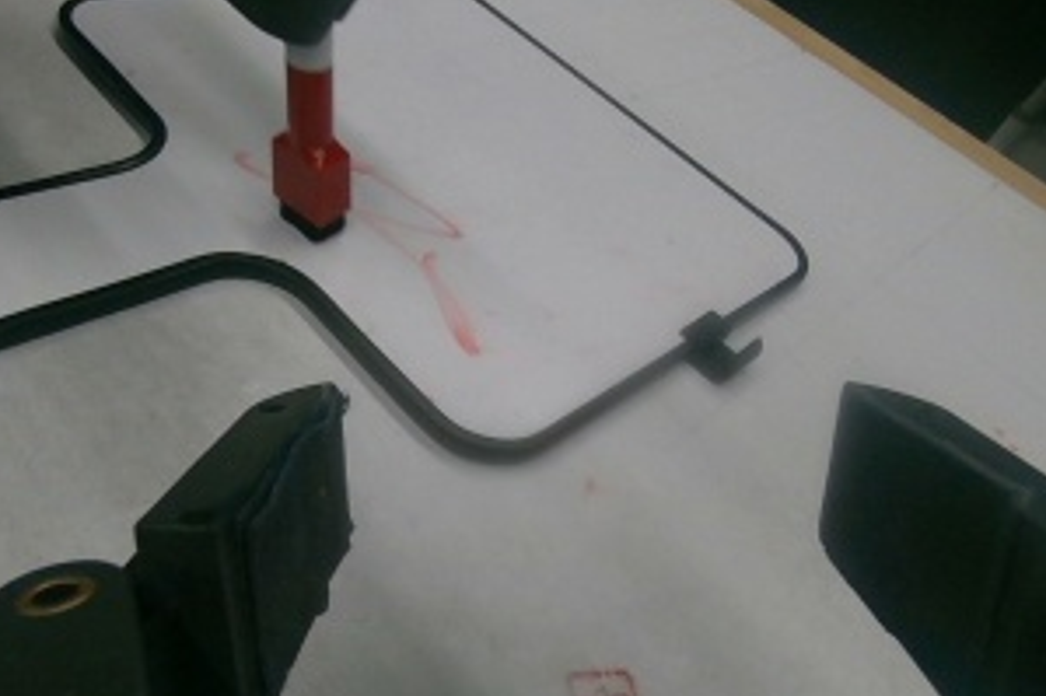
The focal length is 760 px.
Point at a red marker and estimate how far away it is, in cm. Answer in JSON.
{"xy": [309, 176], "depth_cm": 17.6}
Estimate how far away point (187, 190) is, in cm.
18.9
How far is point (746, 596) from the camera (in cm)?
16.6
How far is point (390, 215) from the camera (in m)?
0.21
